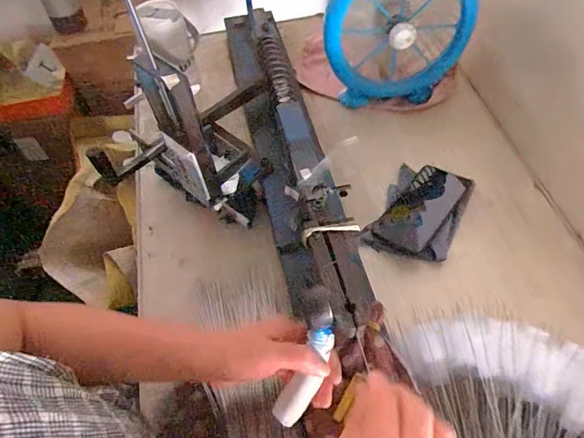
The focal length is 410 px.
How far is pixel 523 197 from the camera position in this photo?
0.624m

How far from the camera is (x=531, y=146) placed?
627mm

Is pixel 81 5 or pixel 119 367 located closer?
pixel 119 367

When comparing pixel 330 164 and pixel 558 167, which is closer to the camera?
pixel 330 164

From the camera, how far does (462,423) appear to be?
41.9 cm

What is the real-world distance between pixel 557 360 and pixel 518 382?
0.040 metres

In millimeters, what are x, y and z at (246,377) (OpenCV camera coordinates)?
(-40, 140, 361)

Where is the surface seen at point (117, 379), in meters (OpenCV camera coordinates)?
(-0.157, 0.144, 0.365)

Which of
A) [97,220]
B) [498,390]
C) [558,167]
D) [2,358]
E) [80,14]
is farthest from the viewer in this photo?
[80,14]

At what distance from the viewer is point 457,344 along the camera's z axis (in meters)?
0.419

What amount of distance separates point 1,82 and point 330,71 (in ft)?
3.502

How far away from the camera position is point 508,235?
627mm

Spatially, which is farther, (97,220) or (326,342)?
(97,220)

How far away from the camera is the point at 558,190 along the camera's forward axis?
23.41 inches

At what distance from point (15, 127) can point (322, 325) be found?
1.144 m

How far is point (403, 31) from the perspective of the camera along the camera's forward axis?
0.615m

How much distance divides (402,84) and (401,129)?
0.078 m

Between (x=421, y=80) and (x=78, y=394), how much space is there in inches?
26.72

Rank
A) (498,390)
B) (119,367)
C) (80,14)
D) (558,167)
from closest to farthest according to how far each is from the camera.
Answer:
(119,367) → (498,390) → (558,167) → (80,14)

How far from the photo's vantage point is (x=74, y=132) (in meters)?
1.136

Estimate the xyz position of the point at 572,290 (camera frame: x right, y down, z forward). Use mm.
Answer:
(388, 99, 564)

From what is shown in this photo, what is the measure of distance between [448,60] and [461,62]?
28mm

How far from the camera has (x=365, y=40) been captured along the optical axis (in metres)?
0.672
